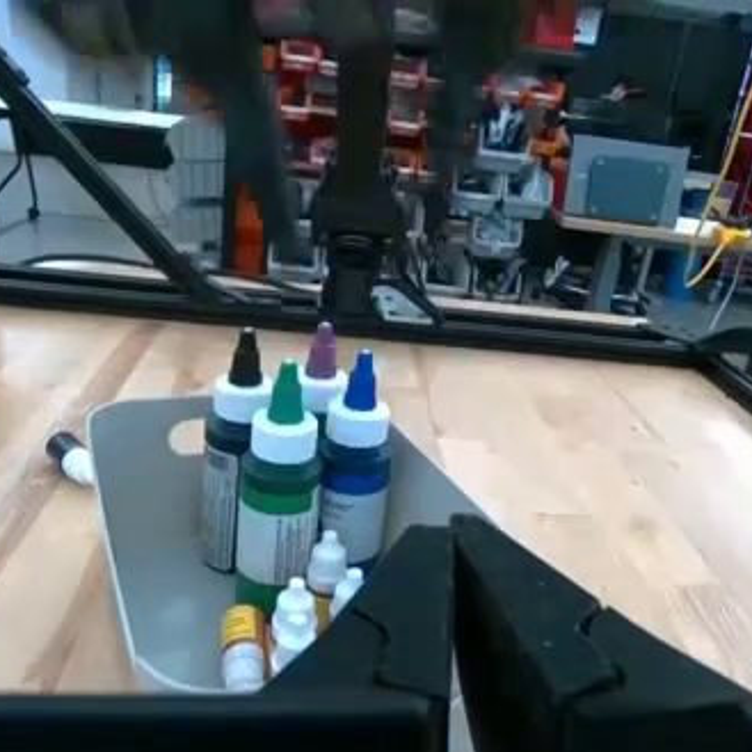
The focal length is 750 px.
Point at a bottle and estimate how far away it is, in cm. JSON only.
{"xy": [243, 389], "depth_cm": 32.8}
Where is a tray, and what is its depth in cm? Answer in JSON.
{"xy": [177, 595], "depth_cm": 34.5}
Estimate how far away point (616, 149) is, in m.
2.036
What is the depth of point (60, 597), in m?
0.338
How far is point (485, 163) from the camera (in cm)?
198.8
